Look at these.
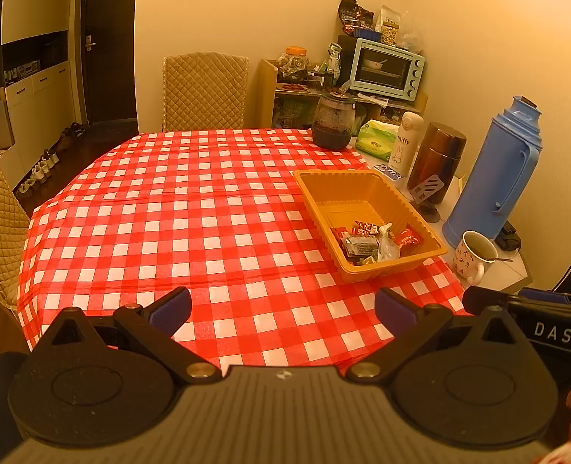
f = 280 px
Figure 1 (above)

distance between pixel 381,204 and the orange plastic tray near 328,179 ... 13.1 cm.
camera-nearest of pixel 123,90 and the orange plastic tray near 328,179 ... The orange plastic tray near 328,179.
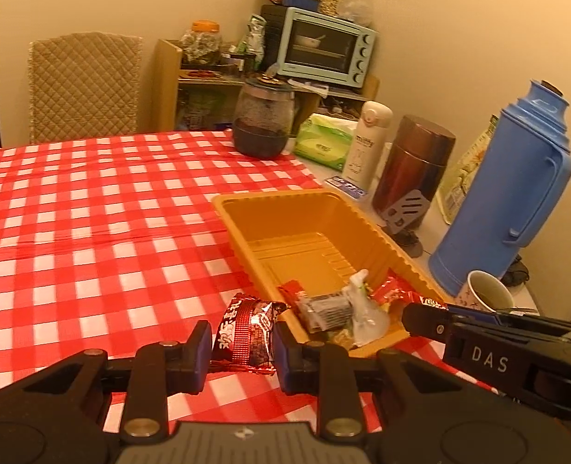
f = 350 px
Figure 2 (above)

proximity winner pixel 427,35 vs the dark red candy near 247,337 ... The dark red candy near 247,337.
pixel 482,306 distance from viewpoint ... 39.6 cm.
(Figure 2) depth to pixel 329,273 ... 48.2 cm.
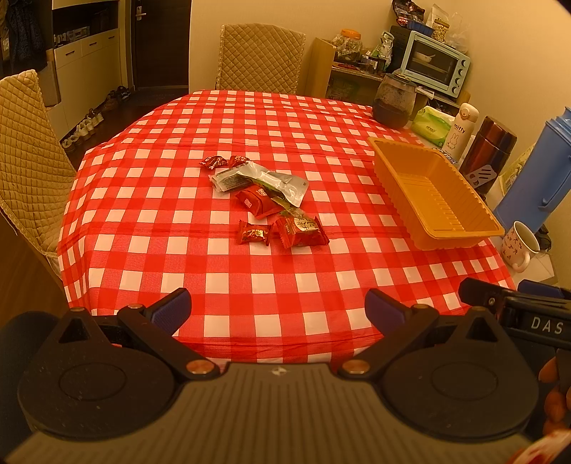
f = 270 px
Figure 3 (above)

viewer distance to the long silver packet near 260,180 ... 40.9 cm.
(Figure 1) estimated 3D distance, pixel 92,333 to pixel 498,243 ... 79.6 cm.
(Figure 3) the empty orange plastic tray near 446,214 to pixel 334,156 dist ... 27.0 cm.
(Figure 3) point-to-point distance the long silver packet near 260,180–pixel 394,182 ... 23.1 cm.
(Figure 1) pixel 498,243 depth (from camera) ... 57.8 cm.
